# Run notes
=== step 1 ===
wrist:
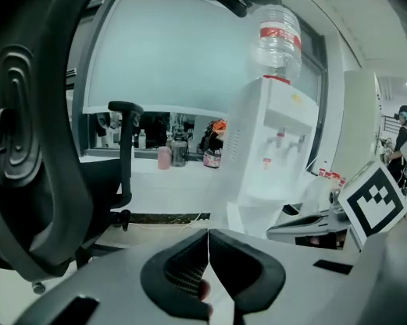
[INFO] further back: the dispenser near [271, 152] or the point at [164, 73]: the point at [164, 73]
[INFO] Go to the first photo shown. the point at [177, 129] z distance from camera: 97.3 cm
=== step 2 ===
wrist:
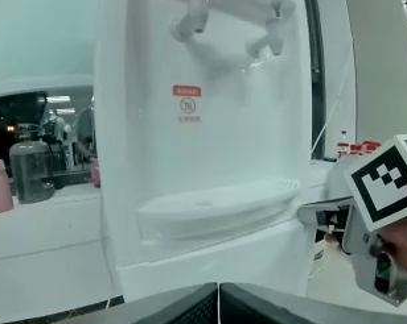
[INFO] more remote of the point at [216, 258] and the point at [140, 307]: the point at [216, 258]
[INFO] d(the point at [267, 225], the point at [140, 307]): 21.5 cm
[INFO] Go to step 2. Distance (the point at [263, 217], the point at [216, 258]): 7.7 cm
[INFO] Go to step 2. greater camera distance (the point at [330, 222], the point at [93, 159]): the point at [93, 159]
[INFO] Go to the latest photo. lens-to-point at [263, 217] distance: 23.2 cm
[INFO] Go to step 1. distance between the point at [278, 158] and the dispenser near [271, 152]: 4.4 cm
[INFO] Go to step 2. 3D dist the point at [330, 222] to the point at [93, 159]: 61.4 cm
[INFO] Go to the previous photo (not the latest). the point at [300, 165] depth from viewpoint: 40.1 cm
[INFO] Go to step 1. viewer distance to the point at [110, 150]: 81.8 cm
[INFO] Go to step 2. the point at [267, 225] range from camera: 25.2 cm
